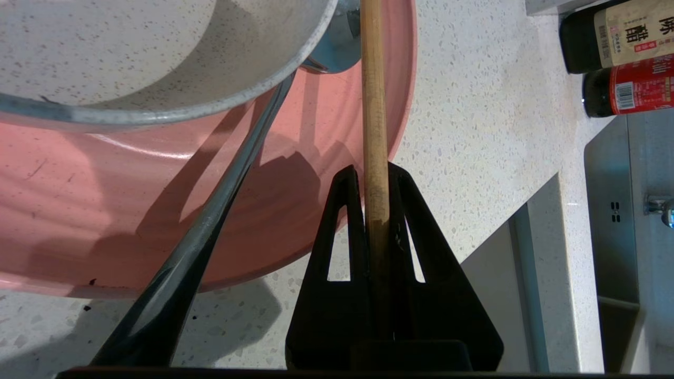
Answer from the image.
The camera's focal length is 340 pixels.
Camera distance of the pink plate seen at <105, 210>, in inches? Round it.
4 in

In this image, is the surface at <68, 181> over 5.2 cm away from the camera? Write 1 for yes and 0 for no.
1

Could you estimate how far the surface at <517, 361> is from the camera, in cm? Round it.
54 cm

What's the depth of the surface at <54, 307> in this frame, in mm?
105 mm

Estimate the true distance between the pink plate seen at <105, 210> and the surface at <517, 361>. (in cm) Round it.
62 cm

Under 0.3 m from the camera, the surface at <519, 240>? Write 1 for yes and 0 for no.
0

